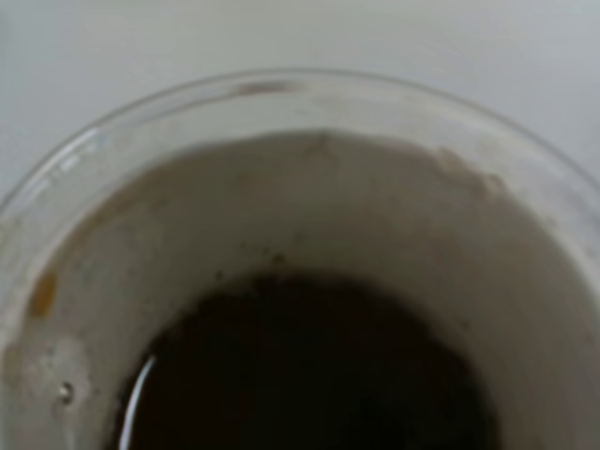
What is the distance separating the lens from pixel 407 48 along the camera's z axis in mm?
258

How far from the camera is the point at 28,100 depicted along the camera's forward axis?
21.7 cm

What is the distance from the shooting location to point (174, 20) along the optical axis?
0.264 m

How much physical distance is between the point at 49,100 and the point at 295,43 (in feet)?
0.349

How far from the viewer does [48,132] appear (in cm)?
20.4

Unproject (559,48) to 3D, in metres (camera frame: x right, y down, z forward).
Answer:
(0.119, -0.079, 0.264)

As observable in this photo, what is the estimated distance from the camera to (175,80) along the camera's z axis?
230 millimetres

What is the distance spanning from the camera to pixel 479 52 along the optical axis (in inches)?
10.19

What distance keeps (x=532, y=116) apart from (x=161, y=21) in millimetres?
167

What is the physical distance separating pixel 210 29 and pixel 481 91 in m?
0.122

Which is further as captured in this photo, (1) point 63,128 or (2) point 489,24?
(2) point 489,24

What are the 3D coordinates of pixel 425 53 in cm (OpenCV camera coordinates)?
(5.6, -7.4, 25.5)

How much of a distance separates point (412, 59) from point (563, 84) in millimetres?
64

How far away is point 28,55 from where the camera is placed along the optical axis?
0.781 feet

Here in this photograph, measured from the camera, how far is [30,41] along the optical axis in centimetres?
24.5
